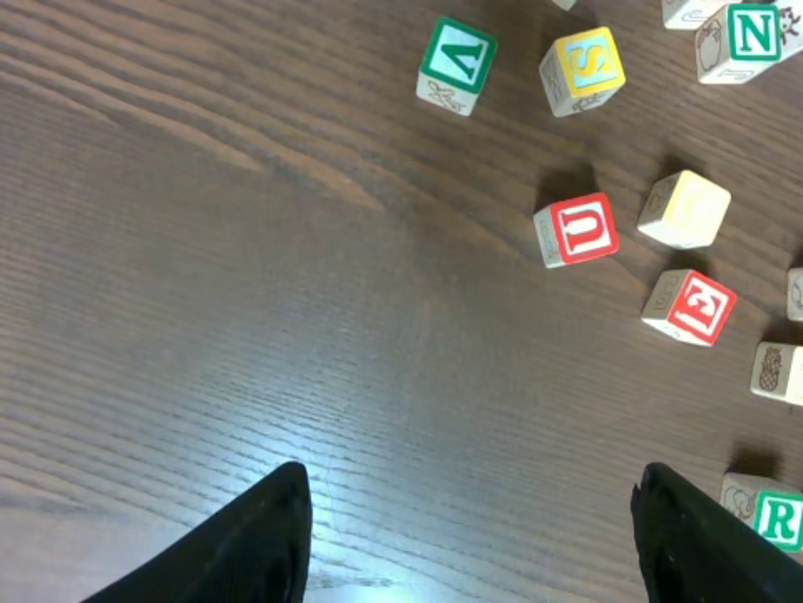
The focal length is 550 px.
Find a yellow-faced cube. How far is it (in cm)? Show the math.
Location: (683, 216)
Edge pixels: (668, 245), (701, 177)
Size in the image = sqrt((701 - 668)**2 + (245 - 177)**2) = 76 px
Physical size ~ 3.7 cm
Depth = focal length * physical size / size in the image = 550 * 3.7 / 76 = 26.8 cm
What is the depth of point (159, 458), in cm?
26.5
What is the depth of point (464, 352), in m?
0.286
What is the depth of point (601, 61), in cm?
26.5
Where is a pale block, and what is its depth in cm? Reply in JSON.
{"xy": [738, 36], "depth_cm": 27.5}
